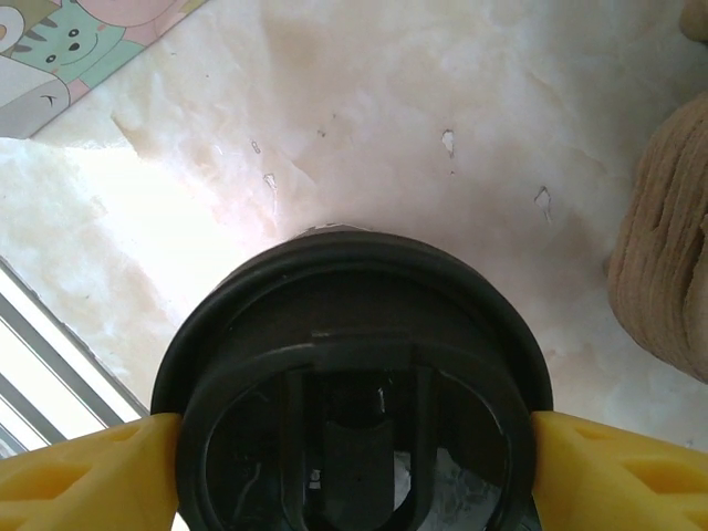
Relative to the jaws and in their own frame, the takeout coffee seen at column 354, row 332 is 1 millimeter to the left, 31 millimeters up and 8 millimeters back.
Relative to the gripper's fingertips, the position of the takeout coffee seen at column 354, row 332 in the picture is higher.
